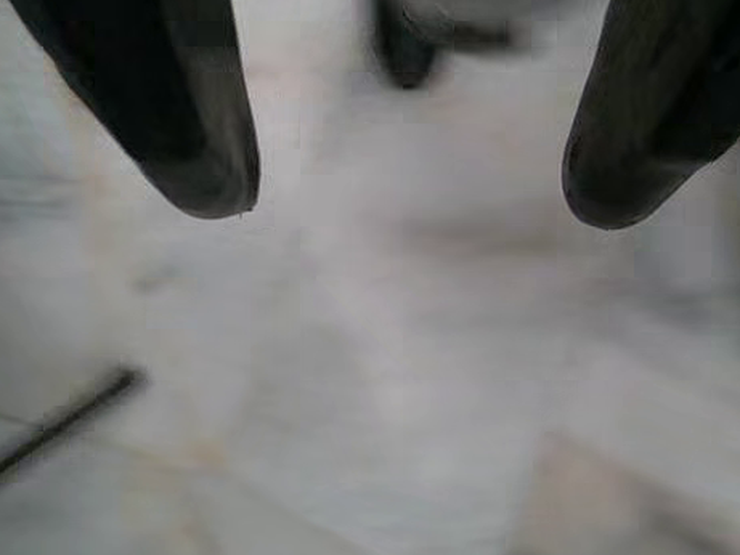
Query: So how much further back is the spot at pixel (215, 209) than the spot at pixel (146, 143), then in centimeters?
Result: 2.6
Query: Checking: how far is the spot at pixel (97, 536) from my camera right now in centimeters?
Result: 73.5
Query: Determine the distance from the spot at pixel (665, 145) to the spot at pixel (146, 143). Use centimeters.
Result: 6.0
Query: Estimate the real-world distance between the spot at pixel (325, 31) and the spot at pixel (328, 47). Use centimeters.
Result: 1.4
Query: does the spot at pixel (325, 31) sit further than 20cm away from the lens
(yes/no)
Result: Yes
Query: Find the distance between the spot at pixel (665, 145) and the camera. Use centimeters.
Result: 7.3
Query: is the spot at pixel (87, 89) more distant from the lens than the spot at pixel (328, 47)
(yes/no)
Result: No
